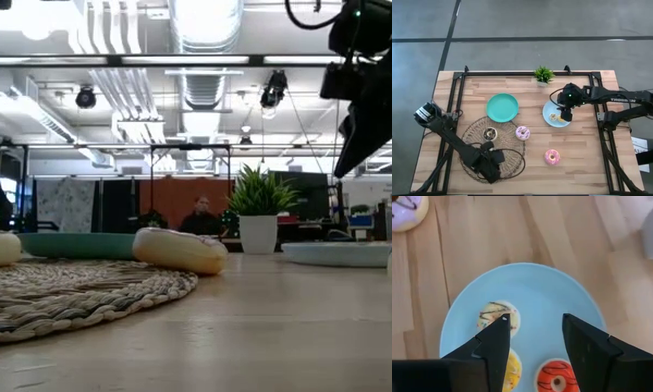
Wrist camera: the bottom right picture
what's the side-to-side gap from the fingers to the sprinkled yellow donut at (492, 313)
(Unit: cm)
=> Left by 4.5 centimetres.
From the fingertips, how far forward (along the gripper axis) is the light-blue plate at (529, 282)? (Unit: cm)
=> 12.1 centimetres.
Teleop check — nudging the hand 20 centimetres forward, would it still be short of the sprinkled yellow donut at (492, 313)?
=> No.
